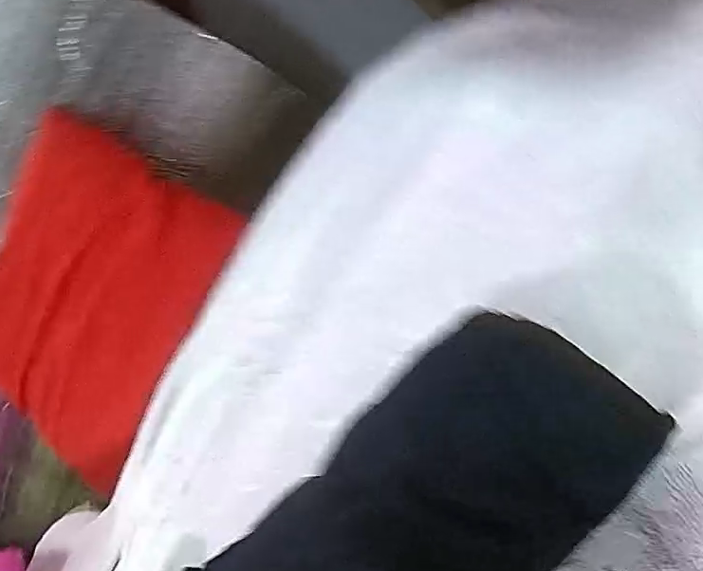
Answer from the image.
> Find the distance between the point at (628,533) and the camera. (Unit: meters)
0.16 meters
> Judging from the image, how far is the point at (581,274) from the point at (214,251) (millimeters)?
497 millimeters
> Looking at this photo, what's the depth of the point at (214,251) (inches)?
26 inches
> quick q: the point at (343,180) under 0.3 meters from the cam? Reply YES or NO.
NO
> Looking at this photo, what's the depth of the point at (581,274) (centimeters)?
22 centimeters
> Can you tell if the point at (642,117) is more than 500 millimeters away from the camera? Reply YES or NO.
NO
